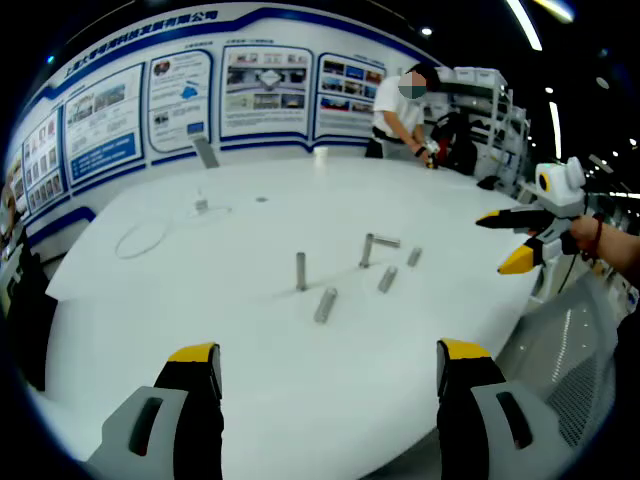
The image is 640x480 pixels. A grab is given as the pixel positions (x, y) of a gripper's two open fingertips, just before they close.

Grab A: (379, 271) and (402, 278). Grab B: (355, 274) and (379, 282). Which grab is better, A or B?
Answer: A

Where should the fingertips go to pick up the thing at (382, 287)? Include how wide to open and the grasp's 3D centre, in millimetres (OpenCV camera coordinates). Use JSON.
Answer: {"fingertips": [[374, 278], [398, 287]], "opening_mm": 39, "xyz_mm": [91, 56, 306]}

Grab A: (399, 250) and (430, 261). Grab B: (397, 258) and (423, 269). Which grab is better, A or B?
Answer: A

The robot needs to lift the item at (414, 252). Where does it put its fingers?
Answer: [[404, 252], [424, 260]]

